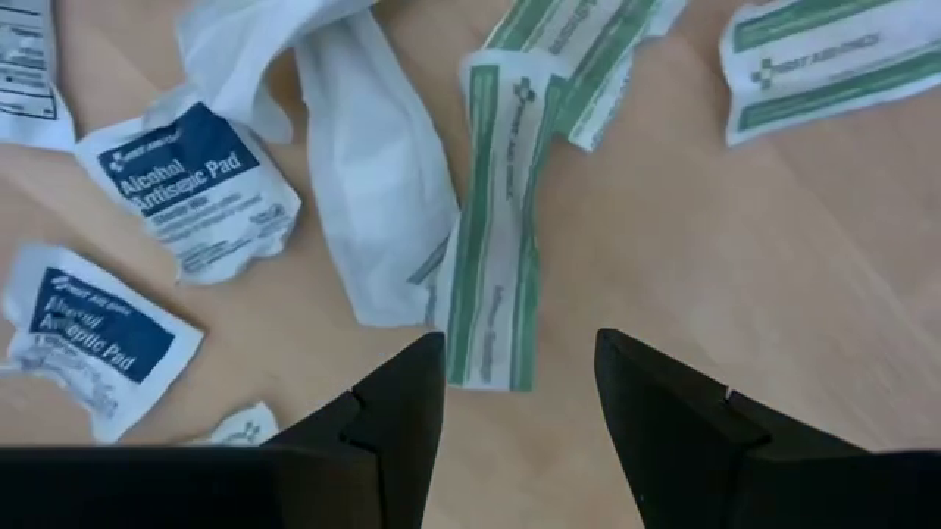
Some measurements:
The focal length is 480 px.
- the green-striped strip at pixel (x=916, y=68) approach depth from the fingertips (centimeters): 1.8
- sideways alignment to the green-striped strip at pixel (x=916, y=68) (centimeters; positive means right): +8.8
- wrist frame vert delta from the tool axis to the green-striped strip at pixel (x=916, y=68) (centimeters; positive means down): -6.0
